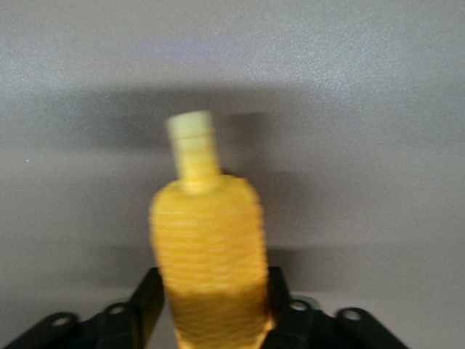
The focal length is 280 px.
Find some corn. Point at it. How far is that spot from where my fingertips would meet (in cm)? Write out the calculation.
Where the fingertips would meet: pixel (215, 278), depth ≈ 16.4 cm
Corn: pixel (205, 214), depth ≈ 11.6 cm
Ahead = object depth − fingertip depth = 11.6 − 16.4 = -4.8 cm
Right of the fingertips ≈ -0.1 cm
Down from the fingertips ≈ -4.4 cm
Total distance = √(ahead² + right² + down²) = √((-4.8)² + (-0.1)² + (-4.4)²) = 6.5 cm
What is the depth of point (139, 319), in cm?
11.9
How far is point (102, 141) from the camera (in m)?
0.141
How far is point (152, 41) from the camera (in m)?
0.126
